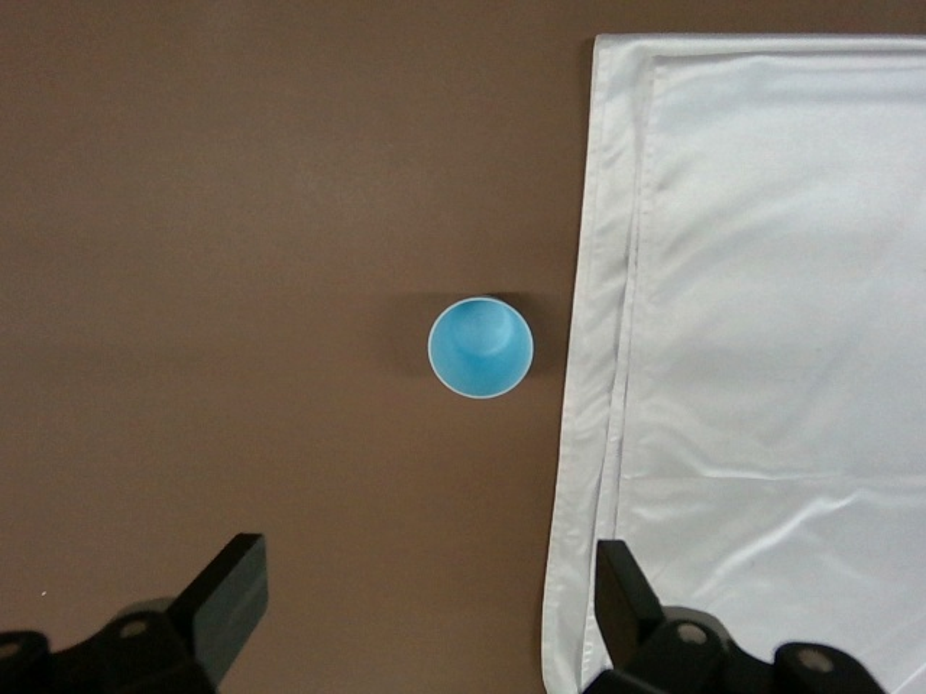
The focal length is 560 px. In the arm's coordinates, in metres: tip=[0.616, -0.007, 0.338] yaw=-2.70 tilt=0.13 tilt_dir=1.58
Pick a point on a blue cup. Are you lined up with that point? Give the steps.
Blue cup: at (481, 343)
Spot straight below the gripper: (476, 344)
Offset right in the image ≈ 0.004 m
Offset up in the image ≈ 0.001 m
Image right, in the arm's axes = (cos(yaw), sin(yaw)) = (cos(-2.70), sin(-2.70)) = (-0.904, -0.427)
Image up, in the arm's axes = (-sin(yaw), cos(yaw)) = (0.427, -0.904)
Move = offset right × image right + offset up × image up = 0.004 × (-0.904, -0.427) + 0.001 × (0.427, -0.904) = (-0.003, -0.003) m
Goal = tip + move = (0.616, -0.007) + (-0.003, -0.003) = (0.613, -0.010) m
Distance to move = √((-0.003)² + (-0.003)²) = 0.004 m
Lined up (within 0.02 m)? 0.004 < 0.02, so yes
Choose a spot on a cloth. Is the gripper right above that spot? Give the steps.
Cloth: at (744, 404)
Spot straight below the gripper: (476, 344)
Offset right in the image ≈ 0.236 m
Offset up in the image ≈ -0.057 m
Image right, in the arm's axes = (cos(yaw), sin(yaw)) = (cos(-2.70), sin(-2.70)) = (-0.904, -0.427)
Image up, in the arm's axes = (-sin(yaw), cos(yaw)) = (0.427, -0.904)
Move = offset right × image right + offset up × image up = 0.236 × (-0.904, -0.427) + (-0.057) × (0.427, -0.904) = (-0.238, -0.049) m
Goal = tip + move = (0.616, -0.007) + (-0.238, -0.049) = (0.378, -0.056) m
Distance to move = √((-0.238)² + (-0.049)²) = 0.243 m
Lined up (within 0.02 m)? 0.243 ≥ 0.02, so no
